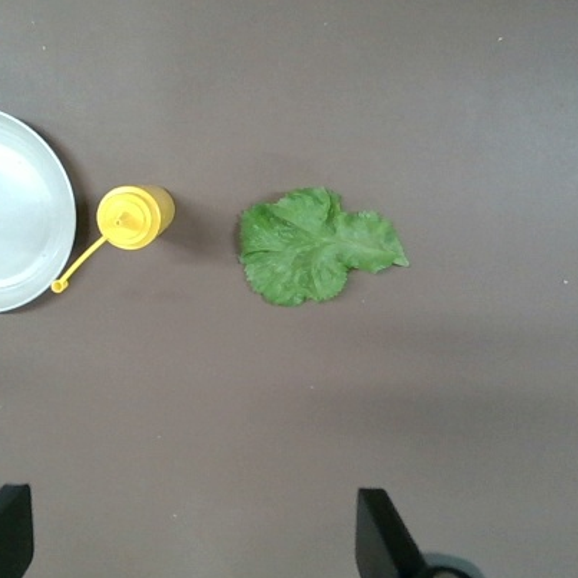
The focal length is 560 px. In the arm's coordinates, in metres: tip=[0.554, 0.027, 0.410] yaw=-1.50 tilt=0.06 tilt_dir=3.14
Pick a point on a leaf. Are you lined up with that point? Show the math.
Leaf: at (300, 245)
Spot straight below the gripper: (223, 288)
Offset right in the picture ~ 0.076 m
Offset up in the picture ~ 0.044 m
Picture right, in the arm's axes = (cos(yaw), sin(yaw)) = (cos(-1.50), sin(-1.50)) = (0.071, -0.997)
Picture up, in the arm's axes = (-sin(yaw), cos(yaw)) = (0.997, 0.071)
Move = offset right * picture right + offset up * picture up = 0.076 * (0.071, -0.997) + 0.044 * (0.997, 0.071) = (0.049, -0.073) m
Goal = tip + move = (0.554, 0.027) + (0.049, -0.073) = (0.603, -0.046) m
Distance to move = sqrt(0.049**2 + (-0.073)**2) = 0.088 m
Lined up (within 0.02 m)? 0.088 >= 0.02, so no
